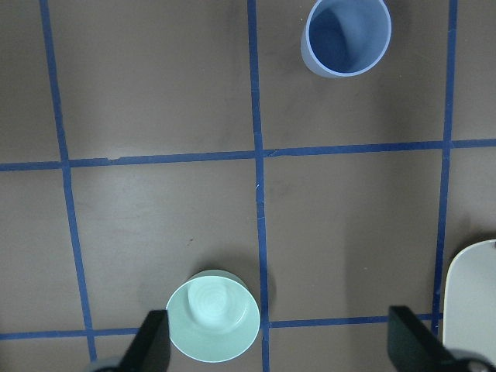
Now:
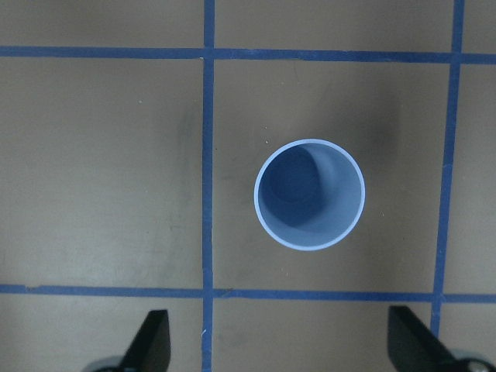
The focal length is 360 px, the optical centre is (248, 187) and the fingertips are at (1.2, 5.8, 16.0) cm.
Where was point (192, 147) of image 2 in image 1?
[240, 29]
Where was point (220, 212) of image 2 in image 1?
[265, 84]
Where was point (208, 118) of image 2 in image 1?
[251, 2]
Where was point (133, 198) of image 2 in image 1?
[193, 76]
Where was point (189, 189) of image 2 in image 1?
[239, 65]
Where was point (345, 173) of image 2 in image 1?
[374, 20]
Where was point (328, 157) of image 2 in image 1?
[356, 12]
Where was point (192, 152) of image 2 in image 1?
[240, 33]
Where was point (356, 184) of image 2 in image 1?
[384, 26]
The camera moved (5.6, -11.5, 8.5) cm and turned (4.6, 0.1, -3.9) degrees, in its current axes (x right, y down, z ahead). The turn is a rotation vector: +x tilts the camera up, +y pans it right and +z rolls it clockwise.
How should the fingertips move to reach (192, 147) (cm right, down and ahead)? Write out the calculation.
In image 1: (240, 29)
Lens distortion: small
With the camera's turn undone = (240, 29) rotated by (-4.6, -0.1, 3.9) degrees = (249, 62)
Parallax in y = 62 − 147 = -85 px
Pixels from centre = 62 − 187 = -125 px
Depth = (focal length × move down − pixels from centre × move ahead) / parallax = (360 × (-11.5) − (-125) × 8.5) / (-85) = (-4140 − (-1062.5)) / (-85) = -3077.5 / (-85) = 36.2 cm
Right of the camera = (x − centre x) × depth / focal length = (192 − 248) × 36.2 / 360 = -5.6 cm
Down from the camera = (y − centre y) × depth / focal length = (147 − 187) × 36.2 / 360 = -4.0 cm
From the fingertips = (right, down, depth) − fingertips = (-5.6, -4.0, 36.2) − (1.2, 5.8, 16.0) = (-6.8, -9.8, 20.2) cm
Between the fingers? no
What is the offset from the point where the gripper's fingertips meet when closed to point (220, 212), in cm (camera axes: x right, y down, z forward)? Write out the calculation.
In image 1: (265, 84)
Lens distortion: small
With the camera's turn undone = (265, 84) rotated by (-4.6, -0.1, 3.9) degrees = (270, 116)
Parallax in y = 116 − 212 = -96 px
Pixels from centre = 116 − 187 = -71 px
Depth = (focal length × move down − pixels from centre × move ahead) / parallax = (360 × (-11.5) − (-71) × 8.5) / (-96) = (-4140 − (-603.5)) / (-96) = -3536.5 / (-96) = 36.8 cm
Right of the camera = (x − centre x) × depth / focal length = (220 − 248) × 36.8 / 360 = -2.9 cm
Down from the camera = (y − centre y) × depth / focal length = (212 − 187) × 36.8 / 360 = 2.6 cm
From the fingertips = (right, down, depth) − fingertips = (-2.9, 2.6, 36.8) − (1.2, 5.8, 16.0) = (-4.1, -3.2, 20.8) cm
Between the fingers? no
